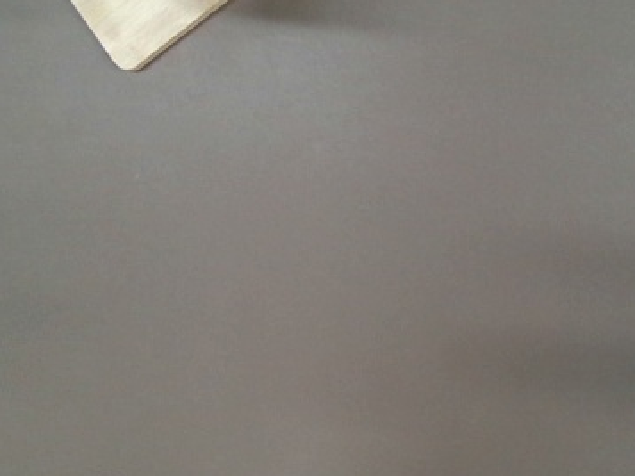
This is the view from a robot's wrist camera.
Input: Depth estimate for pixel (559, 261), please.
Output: Pixel (559, 261) sits about 22.8 in away.
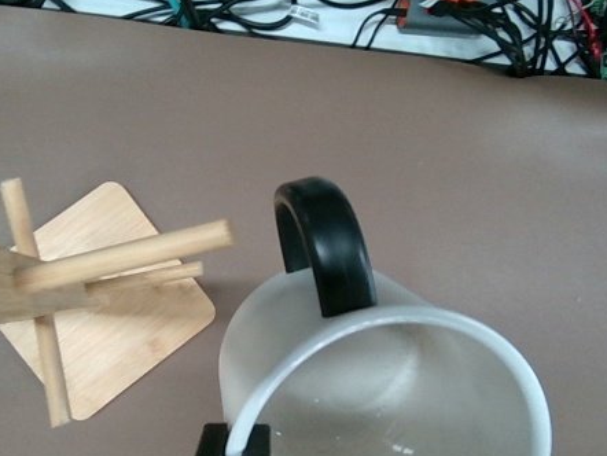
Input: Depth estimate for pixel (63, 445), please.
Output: Pixel (63, 445) sits about 17.7 in away.
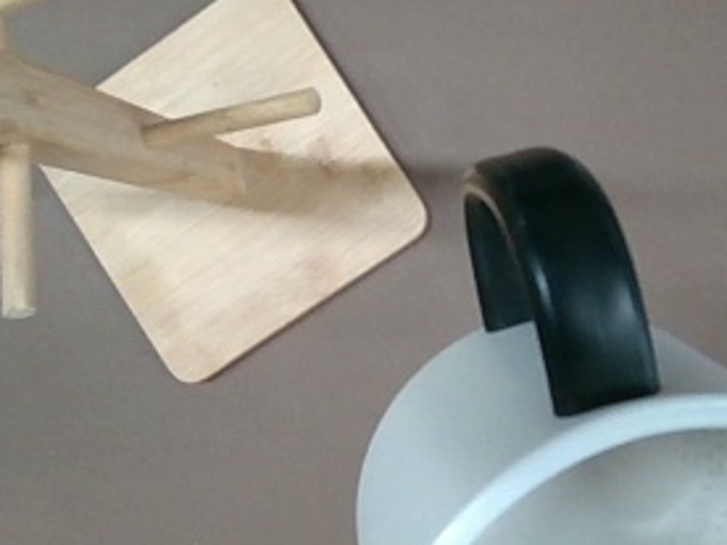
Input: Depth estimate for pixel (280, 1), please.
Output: Pixel (280, 1) sits about 21.4 in away.
